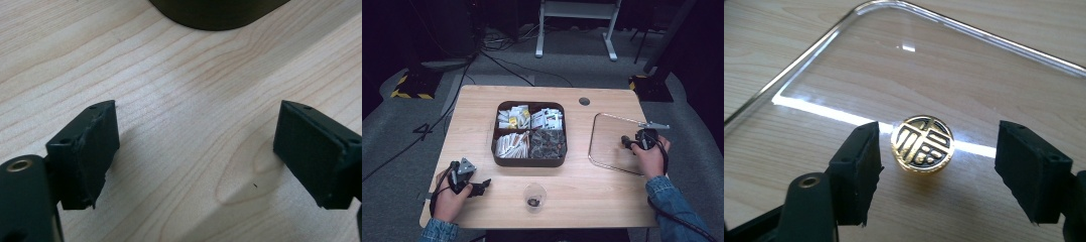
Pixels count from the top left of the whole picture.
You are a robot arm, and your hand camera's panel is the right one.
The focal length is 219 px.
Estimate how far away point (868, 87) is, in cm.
16.8
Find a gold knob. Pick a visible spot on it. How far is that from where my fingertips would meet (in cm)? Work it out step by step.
Where the fingertips would meet: at (936, 133), depth ~ 11.2 cm
Gold knob: at (922, 144), depth ~ 11.2 cm
Ahead = object depth - fingertip depth = 11.2 - 11.2 = 0.0 cm
Right of the fingertips ~ -0.7 cm
Down from the fingertips ~ 0.6 cm
Distance = sqrt(ahead**2 + right**2 + down**2) = sqrt(0.0**2 + (-0.7)**2 + 0.6**2) = 0.9 cm
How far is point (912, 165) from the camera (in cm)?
10.7
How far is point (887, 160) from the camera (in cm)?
13.9
